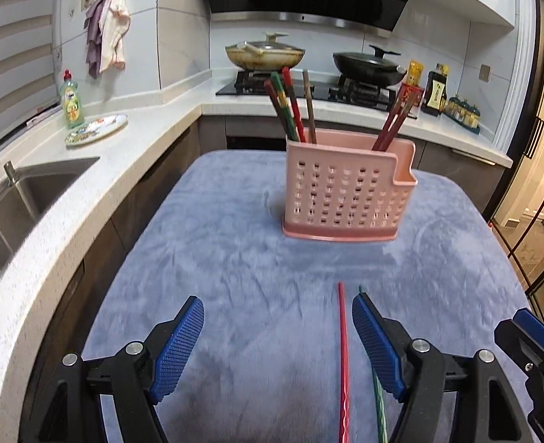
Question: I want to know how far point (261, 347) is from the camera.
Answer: 23.6 cm

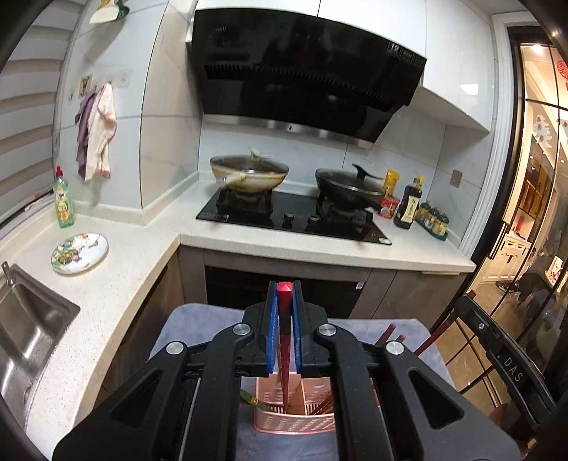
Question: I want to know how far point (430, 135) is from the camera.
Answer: 104.3 cm

